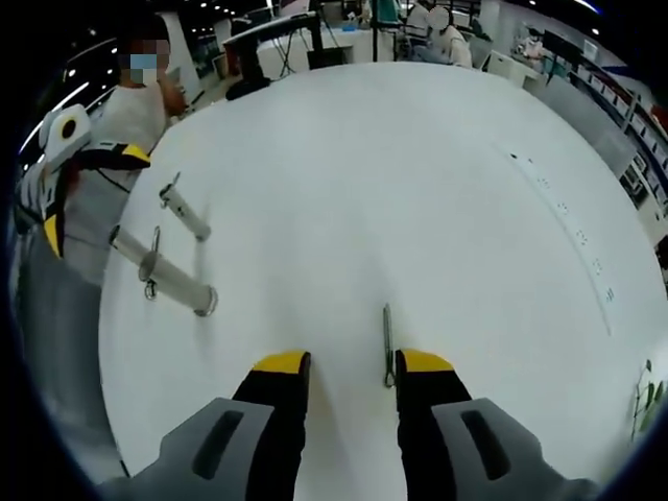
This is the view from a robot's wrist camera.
Prompt: the depth at the white table @ (416, 189) (centimetres)?
Response: 18.4 cm.

Prompt: The loose thin steel cotter pin @ (386, 344) — depth (centimetres)?
Response: 12.5 cm.

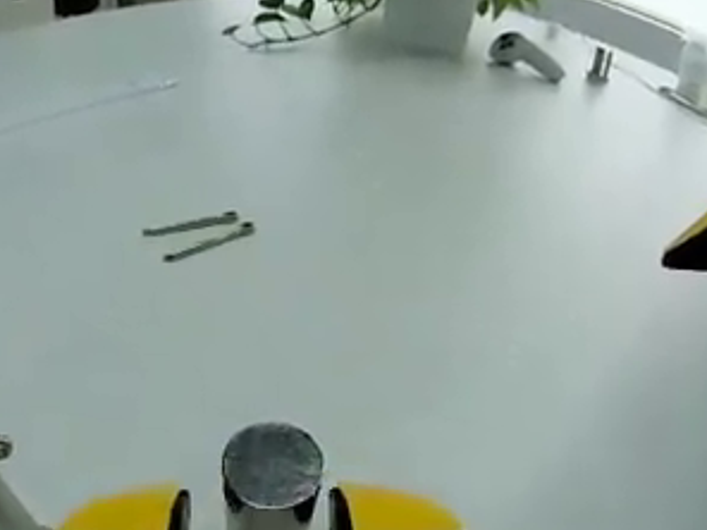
Prompt: the depth at the upright steel pin @ (271, 512) (centimetres)?
Response: 8.7 cm.

Prompt: The spot at pixel (228, 392) — depth (centimetres)?
Response: 17.9 cm.

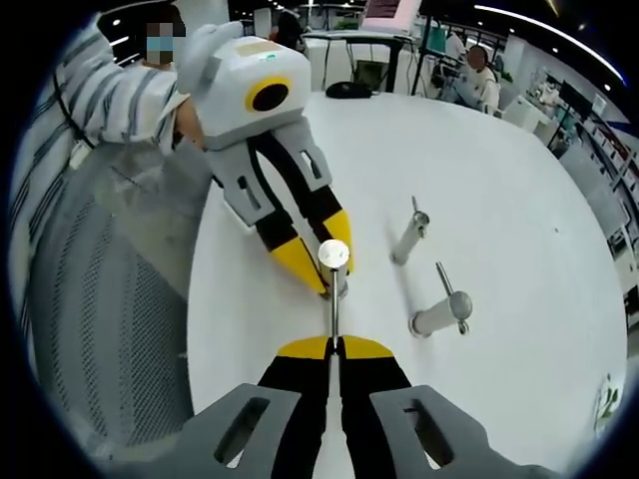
Prompt: the depth at the upright metal pin @ (334, 261) (centimetres)?
Response: 10.4 cm.

Prompt: The spot at pixel (510, 252) — depth (centimetres)?
Response: 20.3 cm.

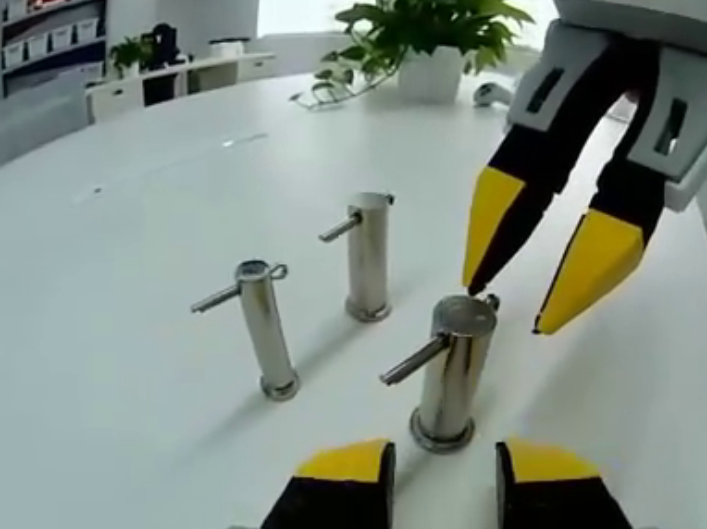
Prompt: the depth at the spot at pixel (345, 420) (centimetres)?
Response: 15.7 cm.

Prompt: The spot at pixel (454, 378) — depth (centimetres)?
Response: 11.8 cm.

